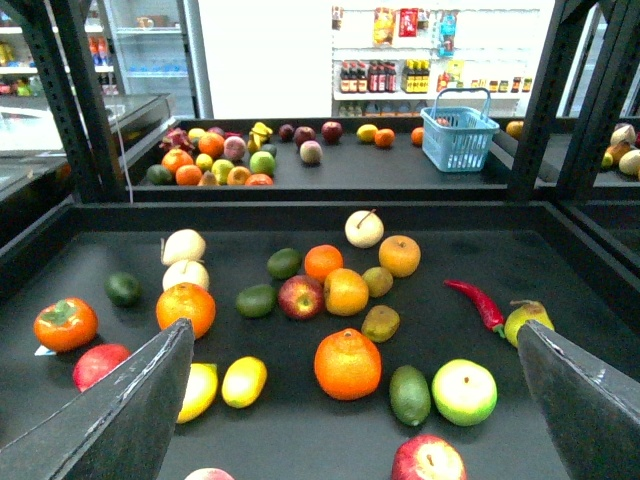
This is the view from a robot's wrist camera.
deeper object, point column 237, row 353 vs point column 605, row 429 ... point column 237, row 353
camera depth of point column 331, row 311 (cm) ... 70.7
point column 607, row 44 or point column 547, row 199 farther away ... point column 547, row 199
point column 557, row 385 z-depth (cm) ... 8.5
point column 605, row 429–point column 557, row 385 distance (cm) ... 1.3
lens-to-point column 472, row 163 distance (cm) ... 135.8
